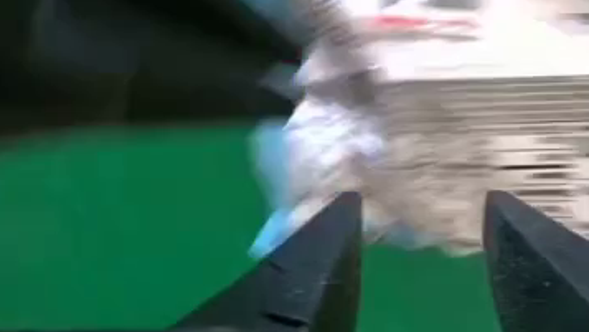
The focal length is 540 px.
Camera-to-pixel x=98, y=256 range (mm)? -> In camera coordinates, pixel x=98, y=256 has a depth of 297 millimetres.
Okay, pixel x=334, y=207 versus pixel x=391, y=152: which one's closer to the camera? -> Pixel x=334, y=207 and pixel x=391, y=152 differ in depth, and the closer of them is pixel x=334, y=207.
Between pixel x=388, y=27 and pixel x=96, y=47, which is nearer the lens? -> Looking at pixel x=96, y=47 and pixel x=388, y=27, the camera sits closer to pixel x=96, y=47.
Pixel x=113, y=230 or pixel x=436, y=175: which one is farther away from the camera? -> Between pixel x=436, y=175 and pixel x=113, y=230, the one that lies farther from the camera is pixel x=113, y=230.
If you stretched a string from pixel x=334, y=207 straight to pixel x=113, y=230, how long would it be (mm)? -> The direct distance between pixel x=334, y=207 and pixel x=113, y=230 works out to 216 millimetres.
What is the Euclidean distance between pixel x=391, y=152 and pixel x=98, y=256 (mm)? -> Between pixel x=391, y=152 and pixel x=98, y=256, the distance is 206 millimetres.
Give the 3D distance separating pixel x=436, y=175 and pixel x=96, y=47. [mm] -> A straight line from pixel x=436, y=175 to pixel x=96, y=47 would be 84 millimetres long.
